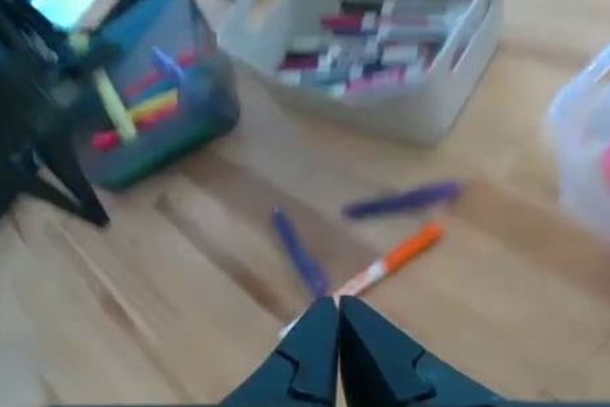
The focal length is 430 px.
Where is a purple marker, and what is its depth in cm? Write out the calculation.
Location: (443, 191)
Edges: (343, 215), (460, 187)
Size in the image = √((460 - 343)² + (215 - 187)²) = 120 px
Actual size ≈ 8.7 cm
Distance = focal length × actual size / size in the image = 430 × 8.7 / 120 = 31.2 cm
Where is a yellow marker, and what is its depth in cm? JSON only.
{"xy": [113, 105], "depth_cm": 44.3}
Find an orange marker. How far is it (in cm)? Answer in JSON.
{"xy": [385, 267], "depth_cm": 29.9}
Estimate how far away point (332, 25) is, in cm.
39.7
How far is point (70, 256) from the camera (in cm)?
45.8
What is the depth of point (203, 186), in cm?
41.1
